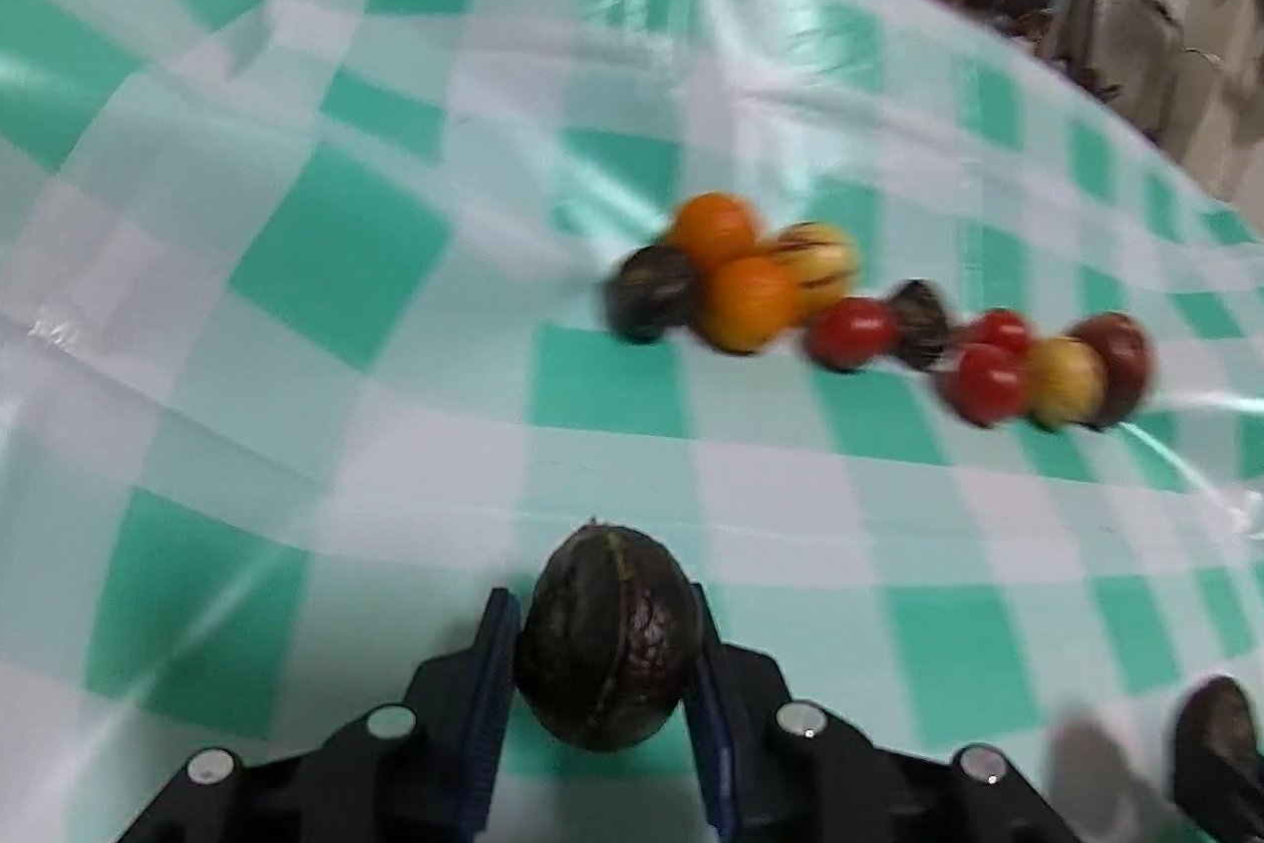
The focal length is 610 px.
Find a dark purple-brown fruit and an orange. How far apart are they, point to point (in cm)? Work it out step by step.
Dark purple-brown fruit: pixel (610, 637), depth: about 9.6 cm
Orange: pixel (749, 300), depth: about 22.6 cm
Offset across the image: about 10.5 cm
Depth offset = 22.6 - 9.6 = 13.0 cm
Straight-line distance = sqrt(offset across the image^2 + depth offset^2) = sqrt(10.5^2 + 13.0^2) = 16.7 cm
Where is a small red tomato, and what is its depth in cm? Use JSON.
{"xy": [853, 331], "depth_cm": 23.5}
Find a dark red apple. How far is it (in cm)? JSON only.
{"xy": [1119, 340], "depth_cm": 23.8}
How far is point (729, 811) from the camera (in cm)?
6.7
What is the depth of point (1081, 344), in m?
0.23
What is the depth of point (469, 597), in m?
0.16
